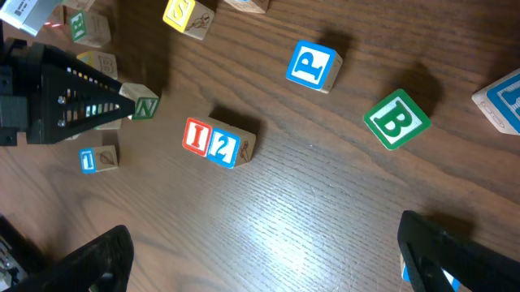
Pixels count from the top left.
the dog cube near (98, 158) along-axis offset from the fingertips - 0.214 m
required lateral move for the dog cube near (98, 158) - left
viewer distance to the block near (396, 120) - 0.168 m
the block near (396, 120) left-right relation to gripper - right
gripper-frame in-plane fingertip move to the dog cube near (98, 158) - left: 0.198 m / down: 0.079 m
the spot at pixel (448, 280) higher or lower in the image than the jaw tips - lower
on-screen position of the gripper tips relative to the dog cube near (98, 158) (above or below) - below
